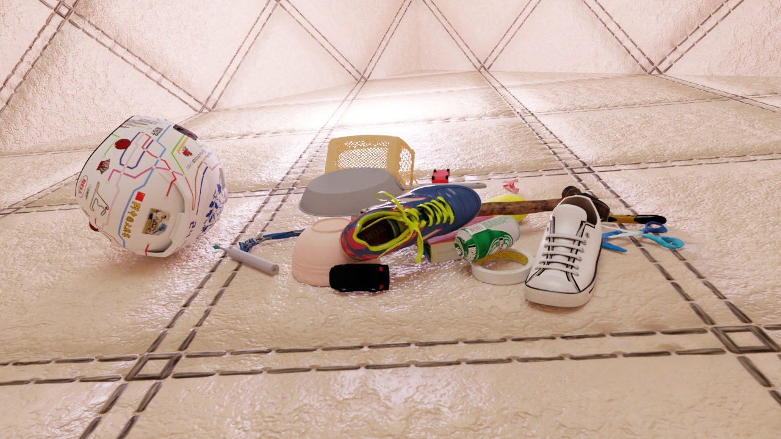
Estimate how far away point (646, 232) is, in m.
0.91
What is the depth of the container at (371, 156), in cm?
123.3
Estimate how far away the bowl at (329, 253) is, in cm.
91.7
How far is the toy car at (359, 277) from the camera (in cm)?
83.8
